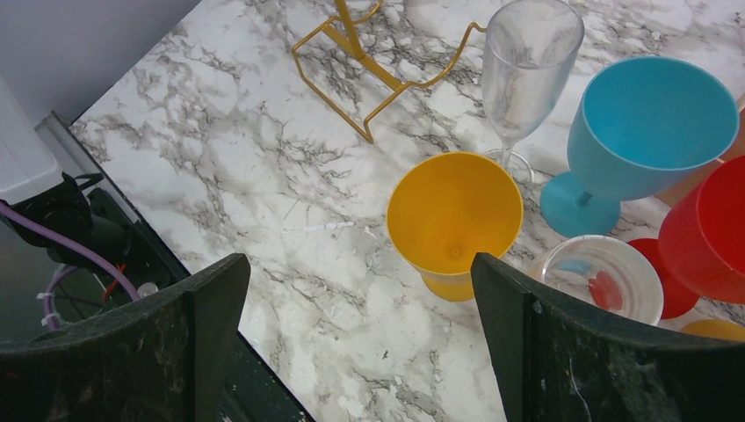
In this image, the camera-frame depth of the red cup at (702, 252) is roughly 8.3 in.
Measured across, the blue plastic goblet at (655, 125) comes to 3.2 in.
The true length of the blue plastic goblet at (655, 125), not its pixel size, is 7.0 in.
